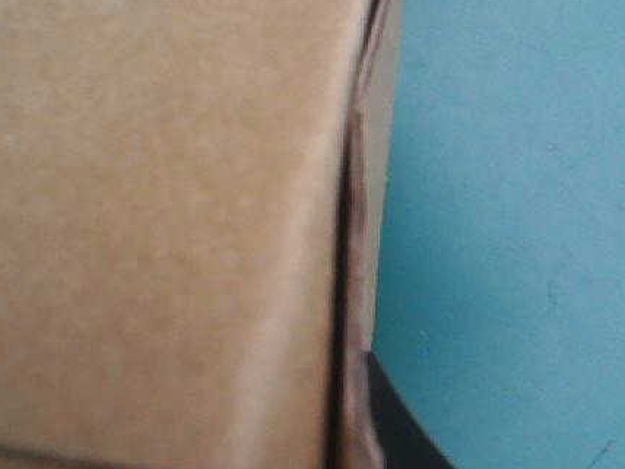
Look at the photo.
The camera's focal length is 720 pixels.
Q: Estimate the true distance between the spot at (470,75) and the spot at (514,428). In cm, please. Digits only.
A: 12.7
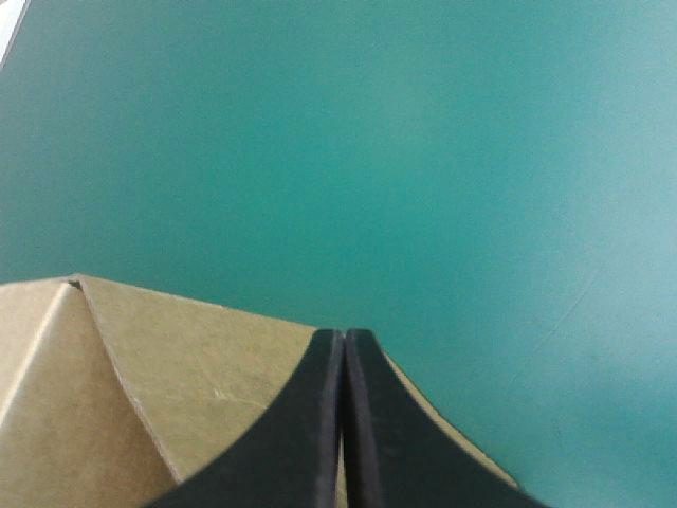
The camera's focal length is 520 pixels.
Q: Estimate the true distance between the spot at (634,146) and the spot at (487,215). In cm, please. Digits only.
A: 7.7
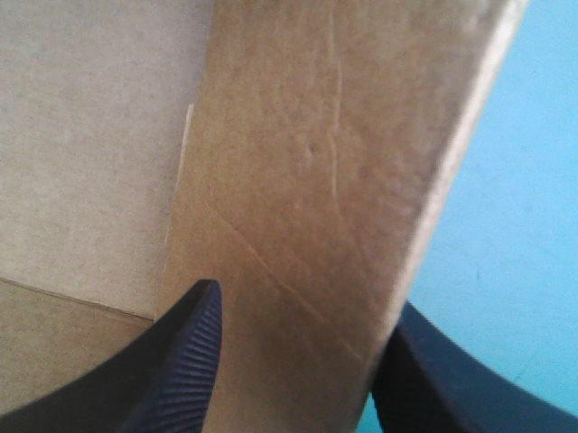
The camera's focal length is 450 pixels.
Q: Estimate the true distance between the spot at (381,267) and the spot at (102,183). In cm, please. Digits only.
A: 16.2
